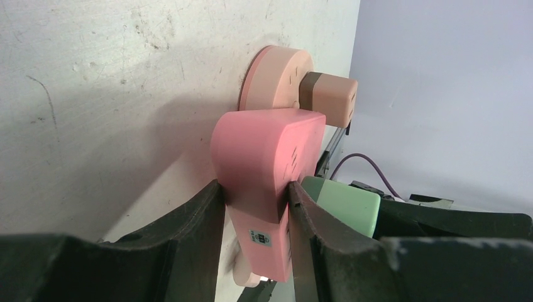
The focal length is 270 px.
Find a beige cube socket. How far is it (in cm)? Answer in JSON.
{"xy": [328, 91], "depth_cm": 22.6}
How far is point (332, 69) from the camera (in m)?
0.457
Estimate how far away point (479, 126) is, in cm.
60.1
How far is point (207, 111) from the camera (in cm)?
17.8
